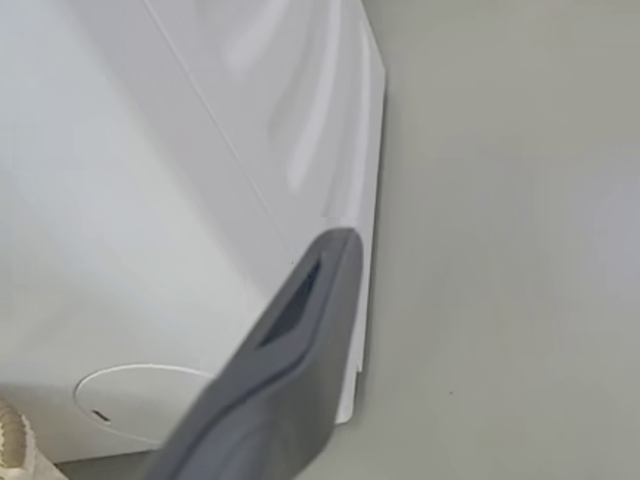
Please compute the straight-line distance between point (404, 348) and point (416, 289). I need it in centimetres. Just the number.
5.1
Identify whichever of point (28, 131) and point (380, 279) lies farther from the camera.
point (380, 279)
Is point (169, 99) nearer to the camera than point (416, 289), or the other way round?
point (169, 99)
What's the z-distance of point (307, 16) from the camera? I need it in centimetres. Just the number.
52.9
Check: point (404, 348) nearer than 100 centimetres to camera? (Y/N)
Y
